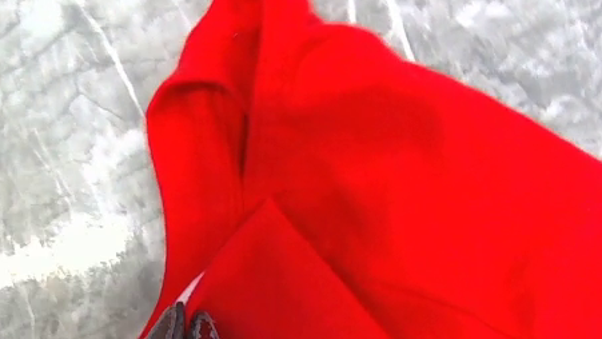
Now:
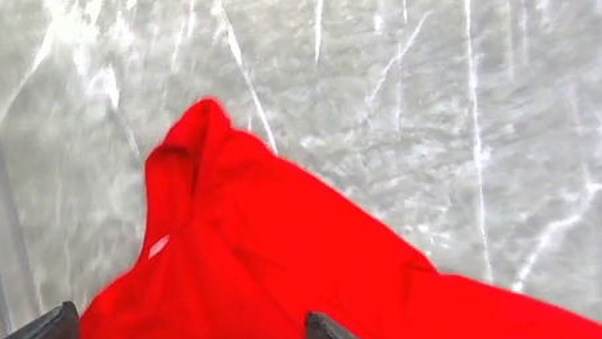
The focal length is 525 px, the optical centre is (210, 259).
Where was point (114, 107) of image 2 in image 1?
[75, 1]
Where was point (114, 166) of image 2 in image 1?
[90, 123]
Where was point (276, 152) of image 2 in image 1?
[409, 52]
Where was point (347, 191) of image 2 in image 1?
[551, 109]
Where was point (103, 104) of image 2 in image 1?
[54, 1]
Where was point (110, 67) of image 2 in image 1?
out of view
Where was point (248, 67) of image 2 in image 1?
out of view
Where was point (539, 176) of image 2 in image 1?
out of view
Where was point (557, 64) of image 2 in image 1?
out of view
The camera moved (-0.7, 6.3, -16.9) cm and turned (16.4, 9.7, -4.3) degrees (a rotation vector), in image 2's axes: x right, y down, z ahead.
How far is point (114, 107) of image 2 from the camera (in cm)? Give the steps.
Same point in image 1: (75, 1)
Lens distortion: small
With the camera's turn undone = (75, 1) rotated by (-16.4, -9.7, 4.3) degrees = (7, 148)
Shift in x = 7 - 114 = -107 px
Pixels from centre = 7 - 210 = -203 px
Depth = (focal length * move right - pixels from centre * move ahead) / shift = (525 * (-0.7) - (-203) * (-16.9)) / (-107) = (-367.5 - 3430.7) / (-107) = -3798.2 / (-107) = 35.5 cm
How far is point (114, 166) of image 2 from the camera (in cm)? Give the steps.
Same point in image 1: (90, 123)
Lens distortion: small
With the camera's turn undone = (90, 123) rotated by (-16.4, -9.7, 4.3) degrees = (3, 261)
Shift in x = 3 - 114 = -111 px
Pixels from centre = 3 - 210 = -207 px
Depth = (focal length * move right - pixels from centre * move ahead) / shift = (525 * (-0.7) - (-207) * (-16.9)) / (-111) = (-367.5 - 3498.3) / (-111) = -3865.8 / (-111) = 34.8 cm
